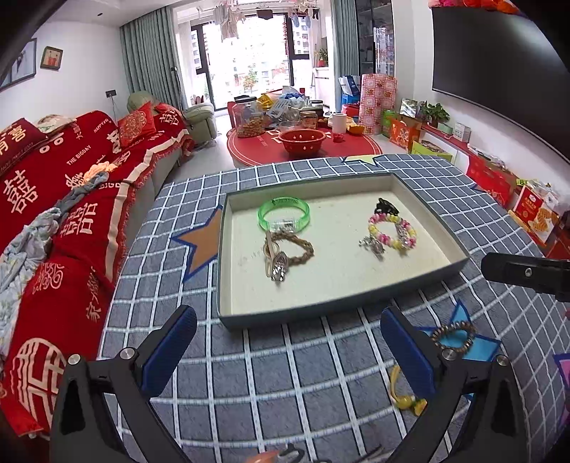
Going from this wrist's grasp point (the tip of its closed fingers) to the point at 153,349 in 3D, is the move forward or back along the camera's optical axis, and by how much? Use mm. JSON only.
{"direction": "back", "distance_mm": 63}

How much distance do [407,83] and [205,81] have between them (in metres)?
3.702

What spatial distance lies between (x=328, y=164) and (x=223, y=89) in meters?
4.502

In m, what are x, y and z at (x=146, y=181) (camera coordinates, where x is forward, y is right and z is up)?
(1.069, -0.836, 0.368)

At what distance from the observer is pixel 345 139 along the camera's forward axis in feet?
2.991

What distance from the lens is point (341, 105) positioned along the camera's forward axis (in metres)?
2.836

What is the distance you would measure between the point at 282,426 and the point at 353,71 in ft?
12.279

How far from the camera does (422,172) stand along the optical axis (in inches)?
16.52

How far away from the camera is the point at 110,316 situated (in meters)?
0.211

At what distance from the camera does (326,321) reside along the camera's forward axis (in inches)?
8.08

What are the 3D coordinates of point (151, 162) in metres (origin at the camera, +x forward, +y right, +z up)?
(1.162, -0.888, 0.531)

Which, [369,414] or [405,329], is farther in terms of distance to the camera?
[369,414]

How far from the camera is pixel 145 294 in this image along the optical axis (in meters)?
0.241

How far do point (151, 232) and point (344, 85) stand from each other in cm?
322.3

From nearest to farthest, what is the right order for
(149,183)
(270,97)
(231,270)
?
(231,270) → (149,183) → (270,97)

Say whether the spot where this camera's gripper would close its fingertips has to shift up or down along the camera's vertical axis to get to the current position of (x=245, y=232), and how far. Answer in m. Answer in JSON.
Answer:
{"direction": "up", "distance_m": 0.051}

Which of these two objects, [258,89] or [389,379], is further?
[258,89]

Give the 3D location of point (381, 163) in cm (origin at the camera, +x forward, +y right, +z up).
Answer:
(45.2, 21.6, 18.5)

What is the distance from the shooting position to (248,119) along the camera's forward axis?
45.58 inches

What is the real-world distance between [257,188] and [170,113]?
78.99 inches

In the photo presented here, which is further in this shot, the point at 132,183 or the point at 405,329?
the point at 132,183

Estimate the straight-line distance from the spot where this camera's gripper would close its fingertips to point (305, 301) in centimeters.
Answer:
9.5

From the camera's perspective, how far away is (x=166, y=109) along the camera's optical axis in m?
1.909

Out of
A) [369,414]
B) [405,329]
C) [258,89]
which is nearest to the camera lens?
[405,329]

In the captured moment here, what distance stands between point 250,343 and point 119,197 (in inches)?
40.33

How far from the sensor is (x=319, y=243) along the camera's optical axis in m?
0.278

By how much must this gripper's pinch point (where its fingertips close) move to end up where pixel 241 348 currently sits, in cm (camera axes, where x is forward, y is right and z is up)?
(5.9, -4.4, -6.5)
